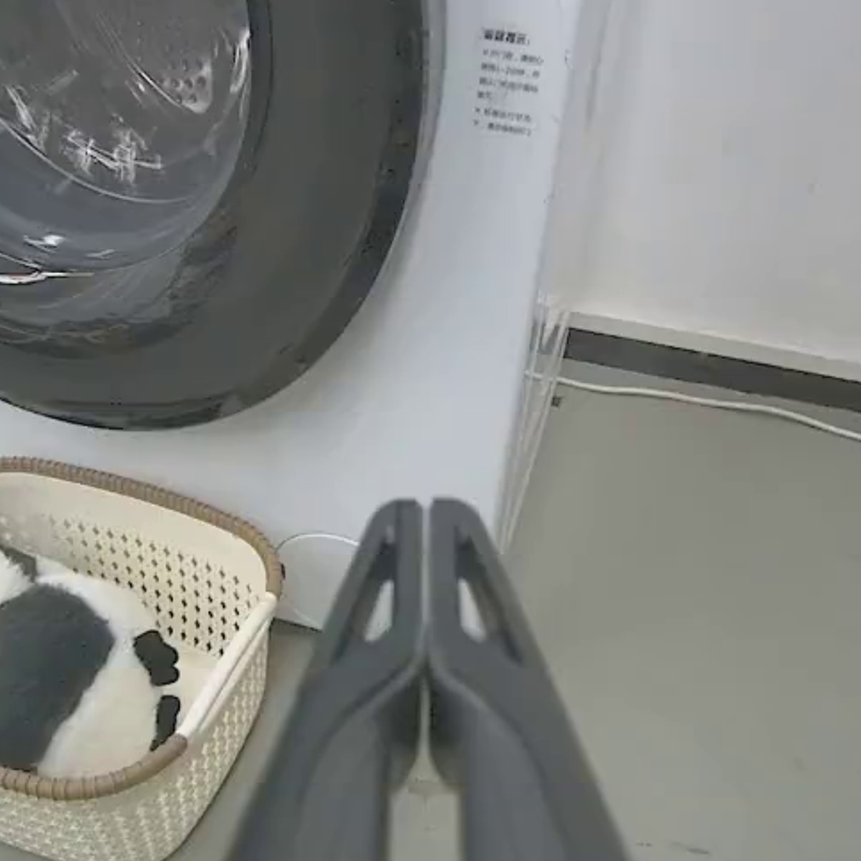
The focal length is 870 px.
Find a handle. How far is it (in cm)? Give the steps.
Pixel: (261, 610)
Opposite edges: (182, 736), (274, 598)
Size in pixels = √((274 - 182)² + (736 - 598)²) = 166 px
Physical size ≈ 10.1 cm
Distance from the camera = focal length × physical size / size in pixels = 870 × 10.1 / 166 = 52.9 cm
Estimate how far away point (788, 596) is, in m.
0.808
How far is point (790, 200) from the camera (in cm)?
90.9
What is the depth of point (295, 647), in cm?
71.9
